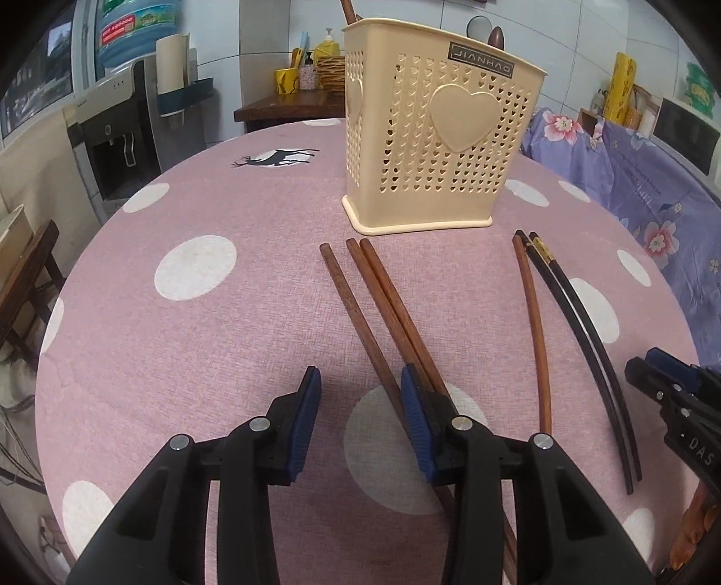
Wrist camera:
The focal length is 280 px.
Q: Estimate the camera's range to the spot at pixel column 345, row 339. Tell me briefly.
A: Depth: 6 inches.
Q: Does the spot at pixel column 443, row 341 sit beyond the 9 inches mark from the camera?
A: No
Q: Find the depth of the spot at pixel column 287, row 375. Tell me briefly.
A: Close to 5 inches.
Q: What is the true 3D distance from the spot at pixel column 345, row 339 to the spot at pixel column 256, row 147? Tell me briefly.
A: Close to 13 inches.
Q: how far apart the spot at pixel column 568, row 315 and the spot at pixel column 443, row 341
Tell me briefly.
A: Roughly 4 inches.
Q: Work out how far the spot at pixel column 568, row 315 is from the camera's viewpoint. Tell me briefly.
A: Looks like 6 inches.
